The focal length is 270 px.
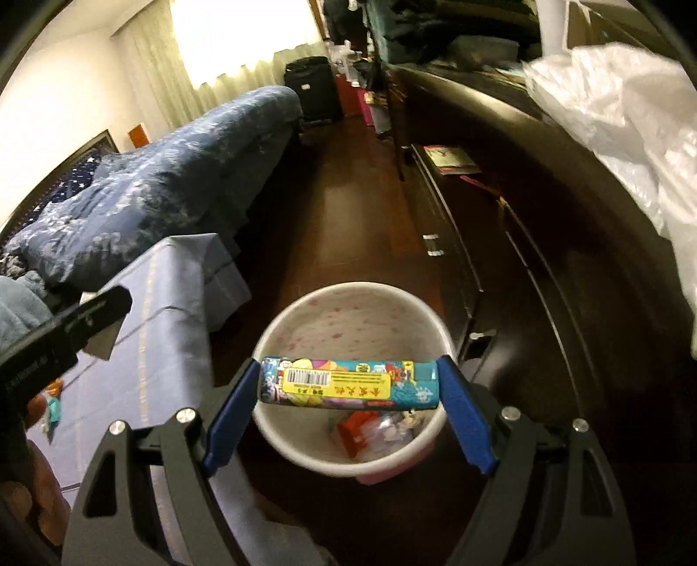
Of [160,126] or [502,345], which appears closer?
[502,345]

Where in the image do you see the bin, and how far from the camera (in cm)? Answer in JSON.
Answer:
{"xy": [348, 318], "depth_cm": 37.1}

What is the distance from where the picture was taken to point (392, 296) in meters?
0.313

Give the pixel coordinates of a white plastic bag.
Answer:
(632, 109)

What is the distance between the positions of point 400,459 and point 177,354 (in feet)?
0.743

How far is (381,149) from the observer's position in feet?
5.303

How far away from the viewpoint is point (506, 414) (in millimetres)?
67

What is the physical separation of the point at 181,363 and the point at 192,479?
8.20 inches

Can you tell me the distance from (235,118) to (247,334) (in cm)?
82.5

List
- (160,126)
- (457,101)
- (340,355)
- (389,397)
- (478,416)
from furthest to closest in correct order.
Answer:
(160,126) → (340,355) → (457,101) → (389,397) → (478,416)

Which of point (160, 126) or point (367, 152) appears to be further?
point (160, 126)

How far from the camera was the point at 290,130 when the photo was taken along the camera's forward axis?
5.291 ft

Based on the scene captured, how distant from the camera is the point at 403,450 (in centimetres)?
19.7

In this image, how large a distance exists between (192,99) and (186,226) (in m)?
2.926

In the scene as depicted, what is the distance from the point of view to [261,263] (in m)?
1.070

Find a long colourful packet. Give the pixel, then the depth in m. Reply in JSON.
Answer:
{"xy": [348, 383], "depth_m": 0.106}

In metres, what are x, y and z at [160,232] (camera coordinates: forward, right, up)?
(0.497, -0.437, 0.132)

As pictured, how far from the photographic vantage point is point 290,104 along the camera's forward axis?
1407 millimetres

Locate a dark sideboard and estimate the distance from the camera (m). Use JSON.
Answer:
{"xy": [500, 226], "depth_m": 0.247}

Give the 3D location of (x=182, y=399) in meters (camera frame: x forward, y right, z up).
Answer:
(0.181, -0.141, -0.093)

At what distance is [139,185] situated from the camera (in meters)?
0.473
